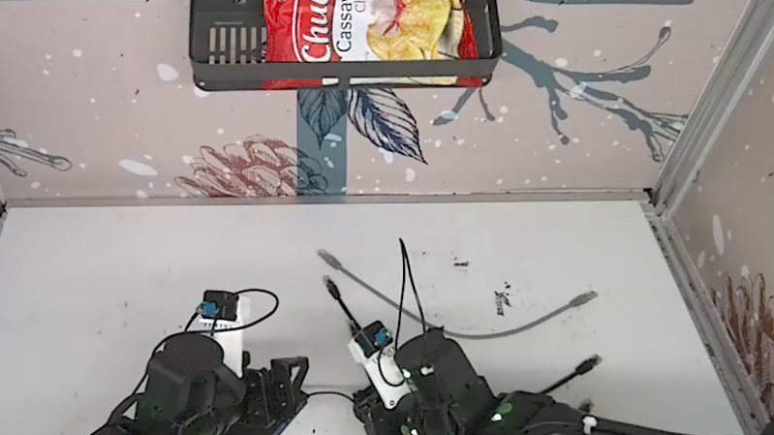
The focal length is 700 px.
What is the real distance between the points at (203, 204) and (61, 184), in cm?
25.6
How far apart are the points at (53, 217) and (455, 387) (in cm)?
84.2
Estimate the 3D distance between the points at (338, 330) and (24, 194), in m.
0.64
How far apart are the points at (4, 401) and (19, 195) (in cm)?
43.8
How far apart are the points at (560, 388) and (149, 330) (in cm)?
60.6
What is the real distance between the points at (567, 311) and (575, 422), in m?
0.52
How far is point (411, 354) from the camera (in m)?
0.71
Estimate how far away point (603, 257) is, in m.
1.17
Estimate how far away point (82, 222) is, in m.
1.24
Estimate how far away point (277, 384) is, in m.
0.75
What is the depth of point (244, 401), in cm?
74.8
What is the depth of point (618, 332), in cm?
106.8
